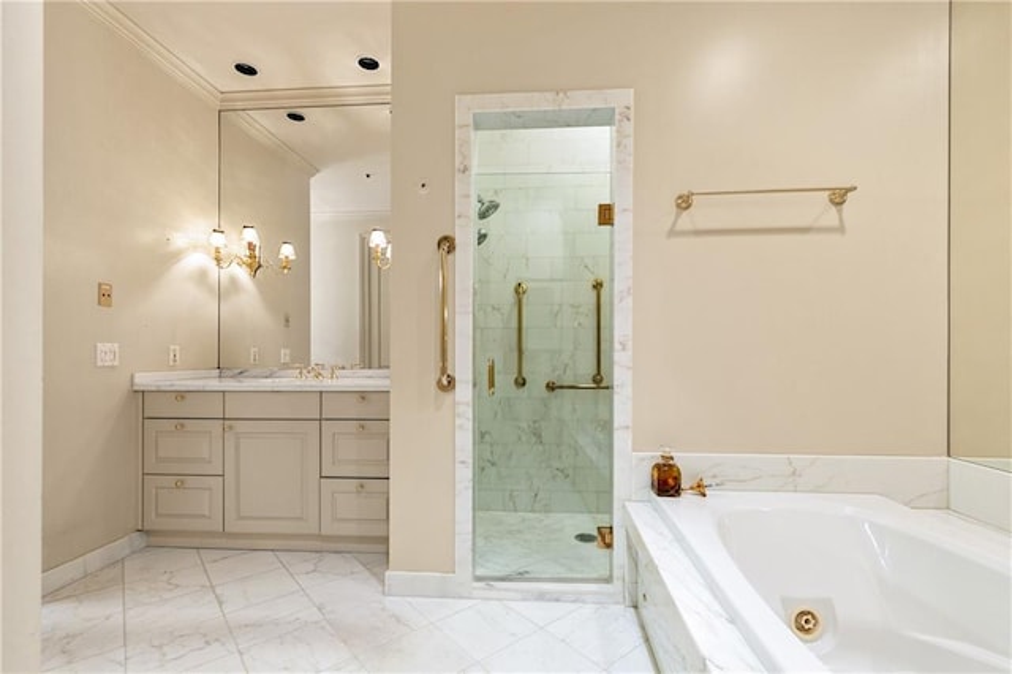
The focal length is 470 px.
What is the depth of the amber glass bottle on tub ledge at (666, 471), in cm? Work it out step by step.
Opposite edges: (666, 450), (666, 497)
Physical span ≈ 17.9 cm
Span in the image = 497 - 450 = 47 px
Distance from the camera = focal length · physical span / span in the image = 470 · 17.9 / 47 = 179.0 cm
